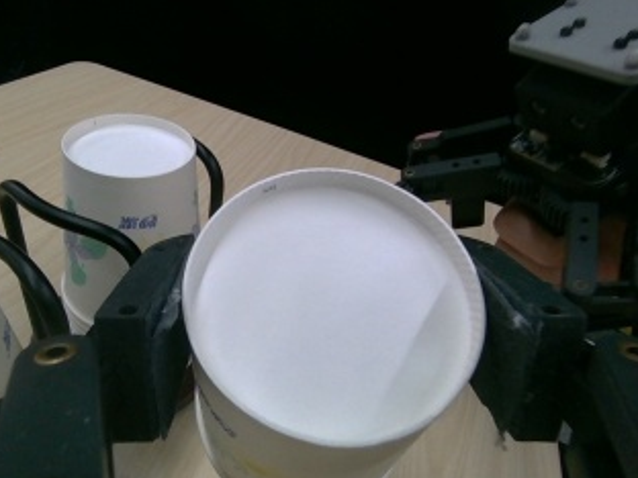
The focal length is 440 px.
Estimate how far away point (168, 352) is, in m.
0.076
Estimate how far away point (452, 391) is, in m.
0.072
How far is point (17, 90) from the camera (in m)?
0.501
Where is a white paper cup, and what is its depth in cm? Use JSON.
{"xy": [336, 305], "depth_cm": 8.1}
